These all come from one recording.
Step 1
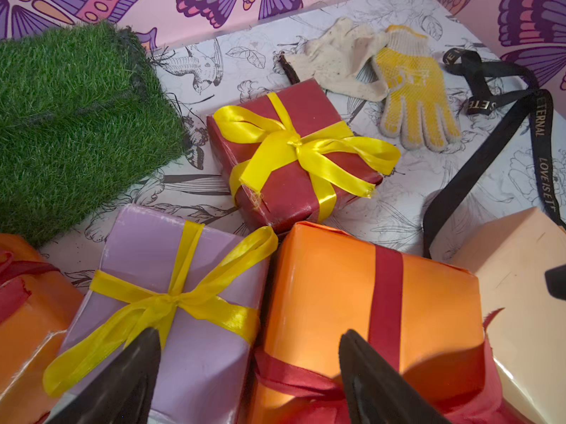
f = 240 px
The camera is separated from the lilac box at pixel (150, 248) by one hundred seventy-eight millimetres.
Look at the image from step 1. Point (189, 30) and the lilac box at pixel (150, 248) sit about three hundred seventy-four millimetres from each other.
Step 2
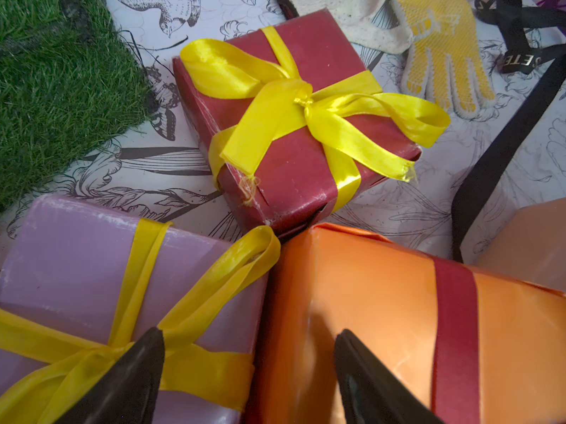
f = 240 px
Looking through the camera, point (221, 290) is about one hundred sixteen millimetres away.
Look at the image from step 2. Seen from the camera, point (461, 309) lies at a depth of one hundred twenty-one millimetres.
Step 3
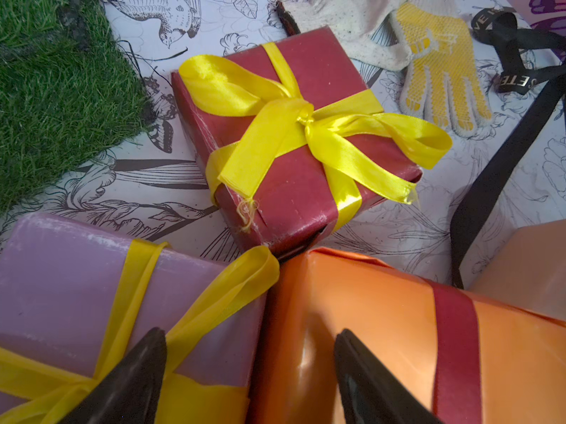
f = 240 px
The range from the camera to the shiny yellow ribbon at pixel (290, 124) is one hundred thirty-two millimetres.
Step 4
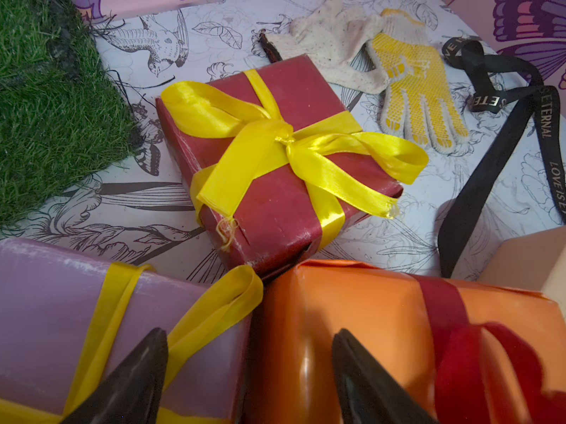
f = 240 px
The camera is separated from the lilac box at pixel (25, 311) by ninety-two millimetres.
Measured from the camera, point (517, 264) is two hundred forty-eight millimetres away.
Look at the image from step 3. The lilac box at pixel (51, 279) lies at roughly ninety-eight millimetres from the camera.
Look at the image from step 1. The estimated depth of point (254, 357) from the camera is one hundred sixty-nine millimetres.
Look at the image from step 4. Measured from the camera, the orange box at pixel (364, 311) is one hundred seven millimetres away.
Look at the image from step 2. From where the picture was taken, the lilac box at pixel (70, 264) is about one hundred six millimetres away.
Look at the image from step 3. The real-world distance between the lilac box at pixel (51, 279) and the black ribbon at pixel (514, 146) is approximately four hundred sixty-eight millimetres.
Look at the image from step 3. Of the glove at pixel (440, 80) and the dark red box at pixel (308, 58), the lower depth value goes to the dark red box.
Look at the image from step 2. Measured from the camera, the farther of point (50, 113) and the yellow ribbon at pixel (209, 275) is point (50, 113).
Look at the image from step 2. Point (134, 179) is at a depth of one hundred ninety-six millimetres.
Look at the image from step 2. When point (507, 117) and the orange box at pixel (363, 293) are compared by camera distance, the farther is point (507, 117).
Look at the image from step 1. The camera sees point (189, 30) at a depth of three hundred seventy-six millimetres.
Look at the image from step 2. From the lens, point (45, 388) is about eighty-seven millimetres away.
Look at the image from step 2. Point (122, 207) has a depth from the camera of one hundred eighty-eight millimetres.
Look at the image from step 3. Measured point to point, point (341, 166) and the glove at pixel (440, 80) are two hundred sixty-eight millimetres apart.
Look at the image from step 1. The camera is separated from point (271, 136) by two hundred seven millimetres.
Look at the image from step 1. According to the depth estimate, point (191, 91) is three hundred twenty-nine millimetres from the camera.
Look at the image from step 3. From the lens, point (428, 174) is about two hundred eighty-nine millimetres away.
